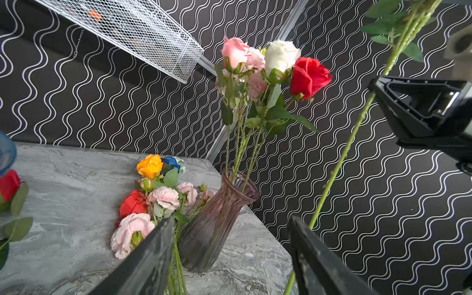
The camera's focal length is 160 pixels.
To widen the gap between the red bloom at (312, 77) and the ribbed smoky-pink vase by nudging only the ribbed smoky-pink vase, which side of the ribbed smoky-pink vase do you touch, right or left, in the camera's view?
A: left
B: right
B: right
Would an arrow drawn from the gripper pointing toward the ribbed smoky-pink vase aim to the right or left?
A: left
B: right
A: left
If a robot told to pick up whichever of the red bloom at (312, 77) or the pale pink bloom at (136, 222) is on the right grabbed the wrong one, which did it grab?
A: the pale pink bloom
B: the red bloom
A: the pale pink bloom
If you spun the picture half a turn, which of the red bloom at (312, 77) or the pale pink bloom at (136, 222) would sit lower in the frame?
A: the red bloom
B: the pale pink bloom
A: the red bloom
